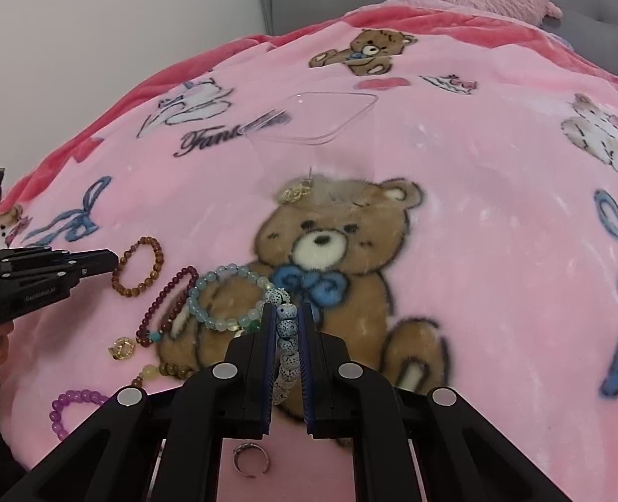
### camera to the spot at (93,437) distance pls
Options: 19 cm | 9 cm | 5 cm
5 cm

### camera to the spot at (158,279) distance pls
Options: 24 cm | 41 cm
24 cm

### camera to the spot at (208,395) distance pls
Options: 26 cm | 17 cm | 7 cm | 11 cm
7 cm

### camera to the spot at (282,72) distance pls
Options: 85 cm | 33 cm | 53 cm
53 cm

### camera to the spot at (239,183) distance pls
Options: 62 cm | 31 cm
31 cm

